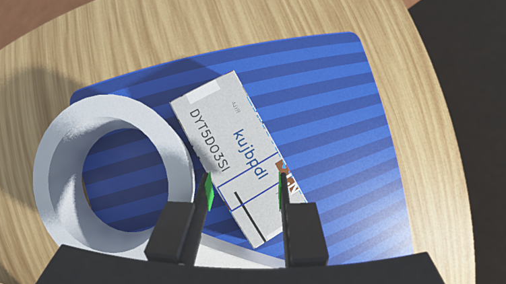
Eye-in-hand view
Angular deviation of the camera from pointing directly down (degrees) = 12 degrees
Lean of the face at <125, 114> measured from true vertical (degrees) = 90 degrees
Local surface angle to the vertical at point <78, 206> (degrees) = 0 degrees
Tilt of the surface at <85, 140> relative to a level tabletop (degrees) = 90 degrees
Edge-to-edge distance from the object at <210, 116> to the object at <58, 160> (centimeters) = 0.4 centimetres
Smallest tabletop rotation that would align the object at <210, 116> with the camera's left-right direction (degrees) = 60 degrees
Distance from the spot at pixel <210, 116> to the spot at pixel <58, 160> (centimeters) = 10.3 centimetres
